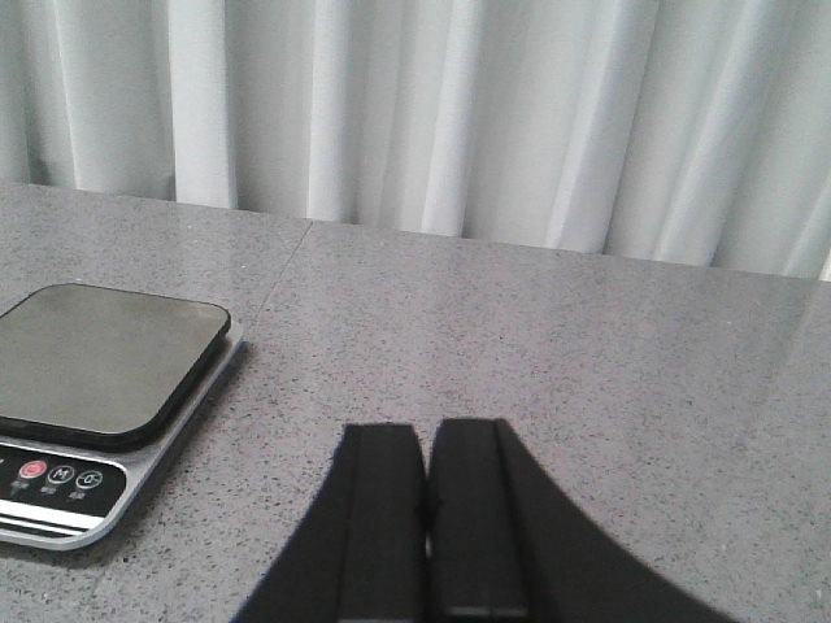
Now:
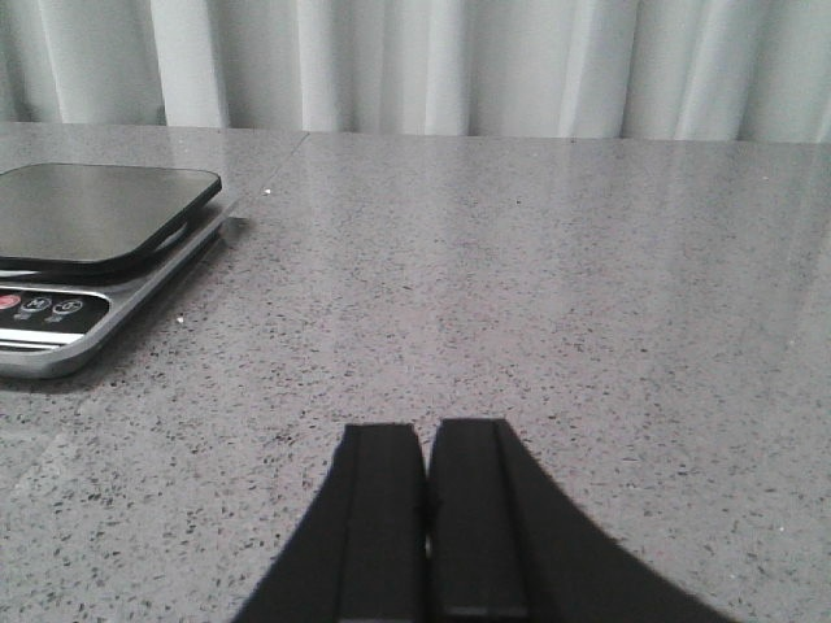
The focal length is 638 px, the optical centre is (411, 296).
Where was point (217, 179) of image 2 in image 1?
[227, 318]
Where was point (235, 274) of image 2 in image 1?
[236, 420]
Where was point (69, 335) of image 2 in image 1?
[91, 518]
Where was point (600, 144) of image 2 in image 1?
[585, 259]
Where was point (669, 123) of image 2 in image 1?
[649, 242]
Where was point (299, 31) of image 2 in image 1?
[311, 131]
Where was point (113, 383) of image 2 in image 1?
[125, 558]
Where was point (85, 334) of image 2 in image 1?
[105, 517]
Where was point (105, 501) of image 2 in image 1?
out of view
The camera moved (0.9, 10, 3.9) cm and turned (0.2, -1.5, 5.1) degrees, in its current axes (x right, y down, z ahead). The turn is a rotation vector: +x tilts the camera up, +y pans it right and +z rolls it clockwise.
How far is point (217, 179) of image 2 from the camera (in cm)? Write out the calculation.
In image 1: (227, 318)
Lens distortion: small
Corrected for the turn = (227, 318) rotated by (-0.2, 1.5, -5.1) degrees = (248, 335)
Parallax in y = 335 - 179 = 156 px
Pixels from centre = 335 - 296 = 39 px
Depth = (focal length * move down - pixels from centre * move ahead) / parallax = (638 * 10 - 39 * 3.9) / 156 = (6380 - 152.1) / 156 = 6227.9 / 156 = 39.9 cm
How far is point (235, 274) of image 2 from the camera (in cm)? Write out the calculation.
In image 1: (236, 420)
Lens distortion: small
Corrected for the turn = (236, 420) rotated by (-0.2, 1.5, -5.1) degrees = (265, 436)
Parallax in y = 436 - 274 = 162 px
Pixels from centre = 436 - 296 = 140 px
Depth = (focal length * move down - pixels from centre * move ahead) / parallax = (638 * 10 - 140 * 3.9) / 162 = (6380 - 546) / 162 = 5834 / 162 = 36.0 cm
